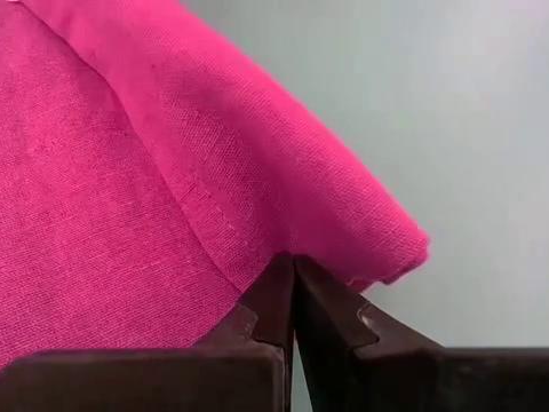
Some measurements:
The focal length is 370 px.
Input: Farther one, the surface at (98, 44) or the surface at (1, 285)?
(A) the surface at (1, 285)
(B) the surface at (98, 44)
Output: (B)
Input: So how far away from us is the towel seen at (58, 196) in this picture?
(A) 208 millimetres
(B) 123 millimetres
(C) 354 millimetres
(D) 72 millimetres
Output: (B)
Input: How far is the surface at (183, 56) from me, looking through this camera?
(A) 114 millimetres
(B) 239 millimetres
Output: (A)
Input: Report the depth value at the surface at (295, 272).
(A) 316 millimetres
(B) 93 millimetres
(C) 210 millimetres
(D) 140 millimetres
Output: (B)
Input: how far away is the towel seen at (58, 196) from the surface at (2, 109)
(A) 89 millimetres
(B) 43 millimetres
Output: (B)
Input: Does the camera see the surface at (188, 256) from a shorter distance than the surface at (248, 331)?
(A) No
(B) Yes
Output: (A)
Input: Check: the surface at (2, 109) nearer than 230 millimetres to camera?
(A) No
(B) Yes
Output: (B)
